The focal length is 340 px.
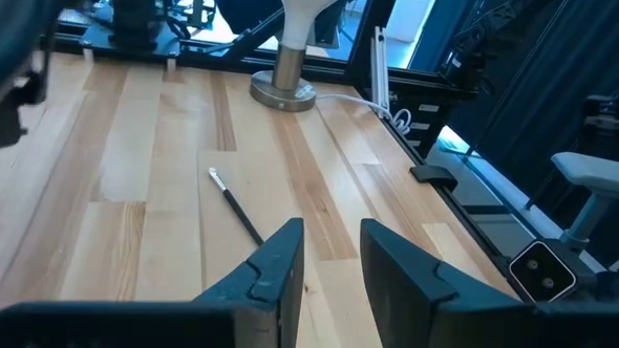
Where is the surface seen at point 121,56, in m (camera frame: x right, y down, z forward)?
(-0.265, -0.166, 0.472)

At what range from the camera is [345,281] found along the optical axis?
27.6 cm

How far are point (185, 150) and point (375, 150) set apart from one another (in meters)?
0.237

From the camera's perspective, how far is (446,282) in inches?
2.59

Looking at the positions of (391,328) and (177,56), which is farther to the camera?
(177,56)

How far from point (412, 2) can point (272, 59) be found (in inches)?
130.03

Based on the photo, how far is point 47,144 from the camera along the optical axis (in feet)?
1.032

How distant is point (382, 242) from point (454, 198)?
355 mm

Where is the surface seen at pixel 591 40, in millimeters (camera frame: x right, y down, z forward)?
(1369, -650, 1668)

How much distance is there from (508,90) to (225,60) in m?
2.050

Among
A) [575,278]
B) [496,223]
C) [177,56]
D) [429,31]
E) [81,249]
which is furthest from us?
[429,31]

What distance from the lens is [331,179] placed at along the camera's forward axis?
1.239 ft

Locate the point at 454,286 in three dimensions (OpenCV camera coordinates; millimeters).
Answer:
(27, 21, 64)

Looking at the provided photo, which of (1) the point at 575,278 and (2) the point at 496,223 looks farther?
(2) the point at 496,223

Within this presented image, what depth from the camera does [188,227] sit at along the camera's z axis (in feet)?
0.914

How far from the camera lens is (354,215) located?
1.118 ft

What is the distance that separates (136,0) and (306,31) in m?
0.232

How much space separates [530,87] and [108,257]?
7.435 feet

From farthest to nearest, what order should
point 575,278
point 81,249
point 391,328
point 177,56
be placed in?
point 177,56 → point 575,278 → point 81,249 → point 391,328

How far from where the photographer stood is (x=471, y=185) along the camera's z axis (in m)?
2.032

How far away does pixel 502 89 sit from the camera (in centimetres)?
209.9

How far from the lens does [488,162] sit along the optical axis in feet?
7.205

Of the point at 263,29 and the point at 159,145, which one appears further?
the point at 263,29
